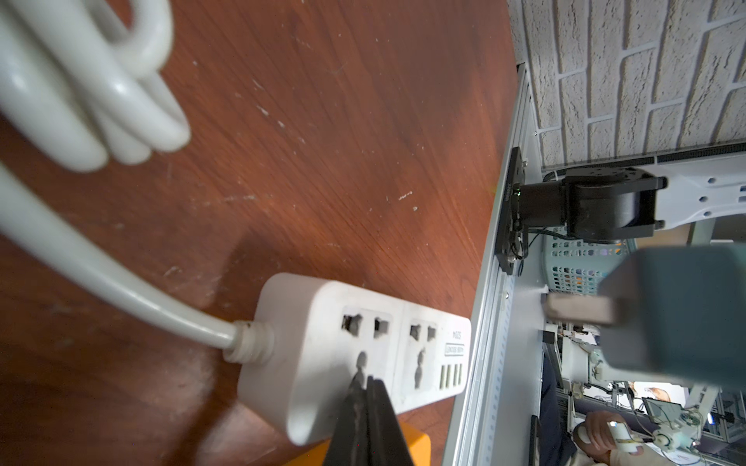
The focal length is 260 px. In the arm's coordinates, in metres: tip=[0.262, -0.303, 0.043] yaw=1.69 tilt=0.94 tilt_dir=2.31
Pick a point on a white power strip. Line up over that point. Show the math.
White power strip: pixel (340, 327)
Going straight down, the gripper lands at: (311, 357)
Error right in the picture ≈ -0.011 m (measured parallel to the ground, though from here the point appears right of the landing spot)
Error up in the picture ≈ 0.023 m
Picture right, in the arm's axes = (cos(yaw), sin(yaw)) = (cos(1.69), sin(1.69)) = (-0.119, 0.993)
Picture up, in the arm's axes = (-sin(yaw), cos(yaw)) = (-0.993, -0.119)
Move = error right × picture right + error up × picture up = -0.011 × (-0.119, 0.993) + 0.023 × (-0.993, -0.119) = (-0.022, -0.014) m
Goal = tip + move = (0.262, -0.303) + (-0.022, -0.014) = (0.240, -0.317) m
Distance to move = √((-0.022)² + (-0.014)²) = 0.026 m
Lined up before moving (within 0.02 m)? 0.026 ≥ 0.02, so no
